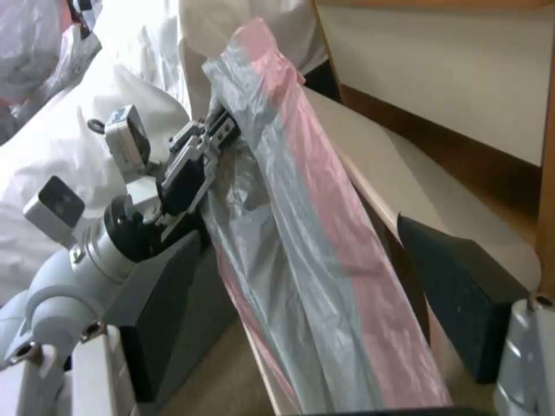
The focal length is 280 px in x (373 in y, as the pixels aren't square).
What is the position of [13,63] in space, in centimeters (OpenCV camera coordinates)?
(-71.2, -28.9, 74.0)

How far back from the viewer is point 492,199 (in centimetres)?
51.5

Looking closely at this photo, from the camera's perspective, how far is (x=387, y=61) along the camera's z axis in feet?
1.40

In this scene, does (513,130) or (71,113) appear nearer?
(513,130)

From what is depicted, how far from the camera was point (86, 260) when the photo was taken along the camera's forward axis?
281 mm

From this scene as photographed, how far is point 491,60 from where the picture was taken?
0.952ft

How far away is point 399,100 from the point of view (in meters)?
0.46

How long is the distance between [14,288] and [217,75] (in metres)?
0.55

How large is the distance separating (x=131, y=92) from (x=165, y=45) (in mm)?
132

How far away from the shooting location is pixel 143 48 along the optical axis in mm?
422

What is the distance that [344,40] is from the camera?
490 mm

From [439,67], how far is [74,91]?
2.167 ft

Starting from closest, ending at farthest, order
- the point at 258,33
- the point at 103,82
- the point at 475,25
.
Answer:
1. the point at 258,33
2. the point at 475,25
3. the point at 103,82

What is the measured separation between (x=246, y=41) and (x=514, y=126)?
0.990 ft

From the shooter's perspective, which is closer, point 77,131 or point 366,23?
point 366,23

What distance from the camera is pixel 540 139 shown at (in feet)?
0.97

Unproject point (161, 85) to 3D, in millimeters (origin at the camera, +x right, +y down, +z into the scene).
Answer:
(-189, -146, 442)

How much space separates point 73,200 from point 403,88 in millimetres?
451

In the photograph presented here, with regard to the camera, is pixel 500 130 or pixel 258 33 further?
pixel 500 130

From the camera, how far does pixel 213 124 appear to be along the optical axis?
27.4cm

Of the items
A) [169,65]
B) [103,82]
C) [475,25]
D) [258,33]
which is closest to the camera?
[258,33]

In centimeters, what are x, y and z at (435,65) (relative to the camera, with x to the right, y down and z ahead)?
(19.7, -13.5, 35.2)

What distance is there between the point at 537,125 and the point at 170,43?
17.58 inches
